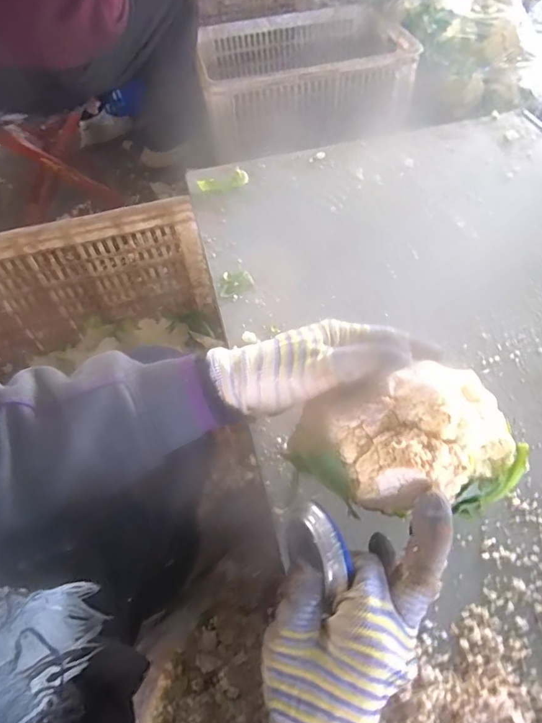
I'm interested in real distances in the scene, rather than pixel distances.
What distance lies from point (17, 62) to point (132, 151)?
48.7 centimetres

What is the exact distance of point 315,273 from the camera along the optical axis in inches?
21.61

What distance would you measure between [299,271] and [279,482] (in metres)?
0.276

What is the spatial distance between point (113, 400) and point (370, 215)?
18.15 inches

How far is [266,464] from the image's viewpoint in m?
0.408

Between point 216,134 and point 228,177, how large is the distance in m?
0.565

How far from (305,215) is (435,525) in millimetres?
471

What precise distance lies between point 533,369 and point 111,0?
97.1cm

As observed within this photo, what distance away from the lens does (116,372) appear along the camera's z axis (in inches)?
11.68

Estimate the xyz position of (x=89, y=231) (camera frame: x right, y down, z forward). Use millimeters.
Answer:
(-291, -209, 695)

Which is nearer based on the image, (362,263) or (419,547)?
(419,547)

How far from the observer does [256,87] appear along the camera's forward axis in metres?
0.996

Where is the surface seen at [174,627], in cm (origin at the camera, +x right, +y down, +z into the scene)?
(-12.5, 34.5, 58.3)

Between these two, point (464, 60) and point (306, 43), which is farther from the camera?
point (306, 43)

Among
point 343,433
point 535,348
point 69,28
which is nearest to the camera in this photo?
point 343,433

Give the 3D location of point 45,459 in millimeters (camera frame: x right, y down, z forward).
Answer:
(-147, 63, 290)

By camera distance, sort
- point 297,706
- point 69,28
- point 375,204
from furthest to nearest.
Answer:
point 69,28
point 375,204
point 297,706

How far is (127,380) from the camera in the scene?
0.980 feet

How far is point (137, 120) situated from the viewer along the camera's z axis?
1.310 metres

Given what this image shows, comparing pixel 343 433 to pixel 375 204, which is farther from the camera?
pixel 375 204

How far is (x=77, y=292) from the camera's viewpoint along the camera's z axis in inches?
30.68

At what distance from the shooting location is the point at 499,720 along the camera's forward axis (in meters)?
0.299

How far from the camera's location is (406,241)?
574 millimetres
